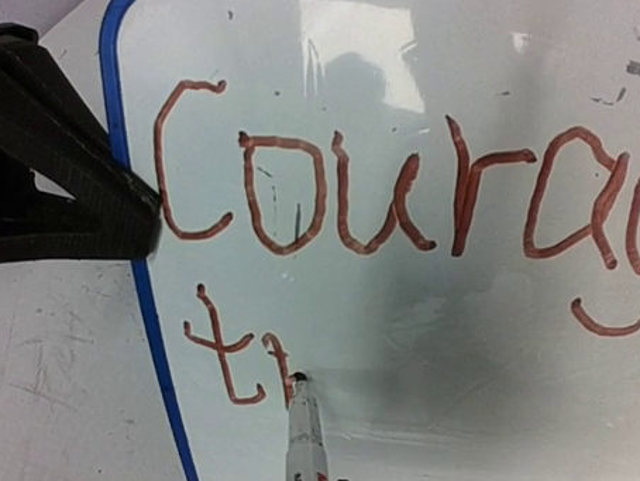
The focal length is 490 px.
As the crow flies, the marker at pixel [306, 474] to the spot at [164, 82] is four inches.
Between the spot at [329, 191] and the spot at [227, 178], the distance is one inch.
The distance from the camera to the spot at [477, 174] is four inches.
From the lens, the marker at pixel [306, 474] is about four inches away.
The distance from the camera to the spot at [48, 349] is eleven inches.
